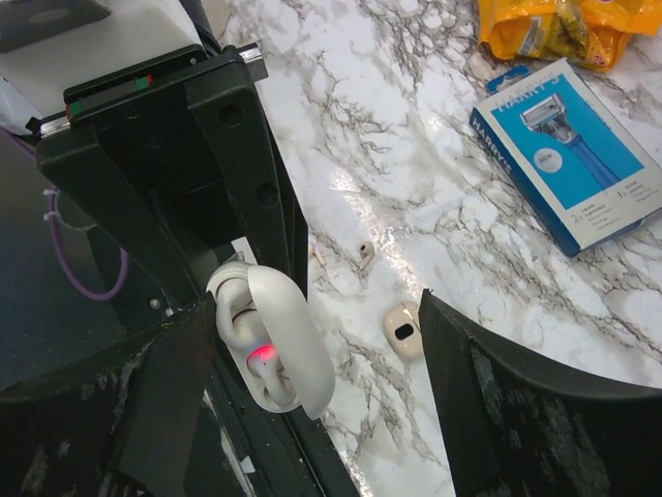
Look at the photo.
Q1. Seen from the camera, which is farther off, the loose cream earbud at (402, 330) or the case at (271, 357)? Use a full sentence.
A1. Measured from the camera, the farther of the loose cream earbud at (402, 330) and the case at (271, 357) is the loose cream earbud.

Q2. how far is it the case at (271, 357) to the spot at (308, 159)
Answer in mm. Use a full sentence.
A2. The estimated distance from the spot at (308, 159) to the case at (271, 357) is 367 millimeters.

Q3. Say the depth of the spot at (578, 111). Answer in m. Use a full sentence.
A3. The spot at (578, 111) appears at a camera distance of 0.425 meters.

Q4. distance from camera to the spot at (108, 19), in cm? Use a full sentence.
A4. The z-distance from the camera to the spot at (108, 19) is 12.0 centimeters.

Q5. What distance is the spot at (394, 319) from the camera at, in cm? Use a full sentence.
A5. The spot at (394, 319) sits 40.5 centimeters from the camera.

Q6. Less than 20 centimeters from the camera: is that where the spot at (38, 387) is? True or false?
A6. True

